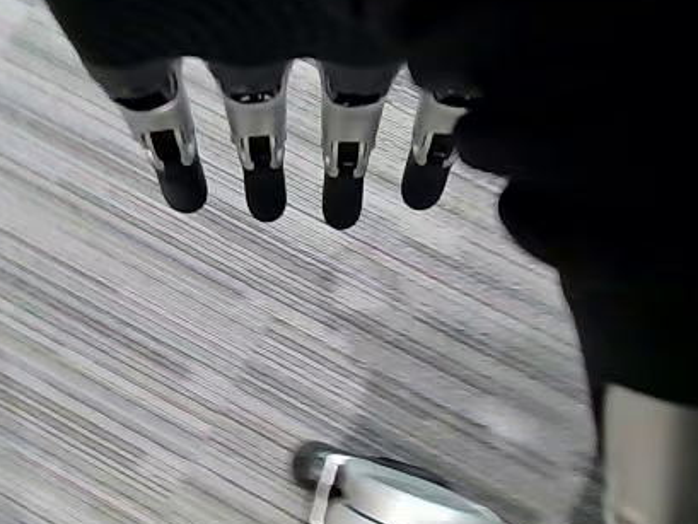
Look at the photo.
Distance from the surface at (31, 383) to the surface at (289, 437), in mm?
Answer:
300 millimeters
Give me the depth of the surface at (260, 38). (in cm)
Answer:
8.2 centimeters
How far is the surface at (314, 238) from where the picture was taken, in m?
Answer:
0.644 meters
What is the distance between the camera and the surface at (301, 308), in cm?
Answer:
62.1 centimeters
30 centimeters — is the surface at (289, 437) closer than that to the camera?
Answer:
No
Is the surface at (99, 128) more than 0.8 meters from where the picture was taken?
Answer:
No
